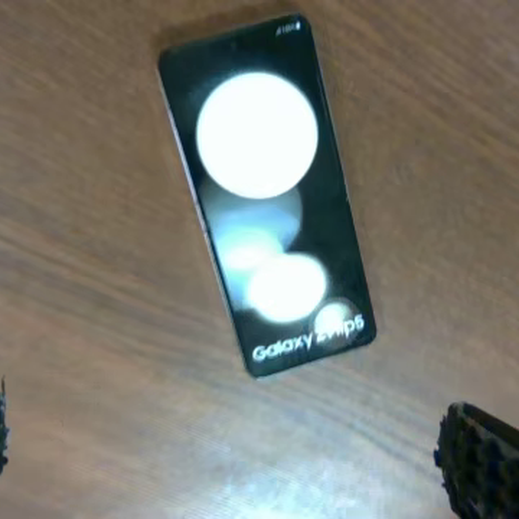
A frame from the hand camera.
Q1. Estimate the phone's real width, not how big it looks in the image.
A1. Around 76 mm across.

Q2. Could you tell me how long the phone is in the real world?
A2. Roughly 173 mm at its longest.

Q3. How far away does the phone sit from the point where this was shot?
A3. Looks like 226 mm.

